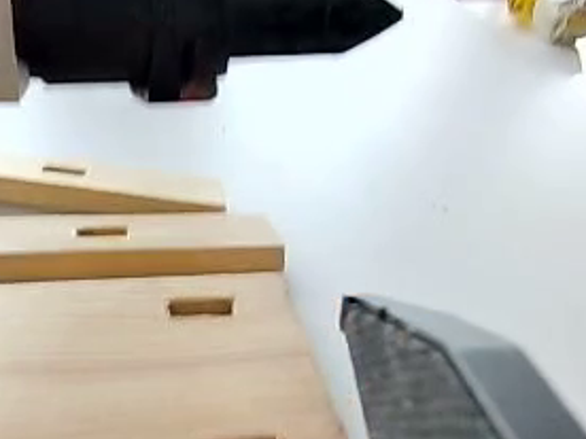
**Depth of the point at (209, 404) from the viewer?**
27.8 centimeters or so.

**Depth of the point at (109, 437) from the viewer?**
25.3 centimeters or so.

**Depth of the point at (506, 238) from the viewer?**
47.1 centimeters or so.

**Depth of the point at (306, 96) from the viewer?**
59.1 centimeters or so.

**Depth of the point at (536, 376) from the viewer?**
7.6 centimeters or so.

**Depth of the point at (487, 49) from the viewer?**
73.7 centimeters or so.

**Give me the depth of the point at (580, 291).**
Around 43.8 centimeters.

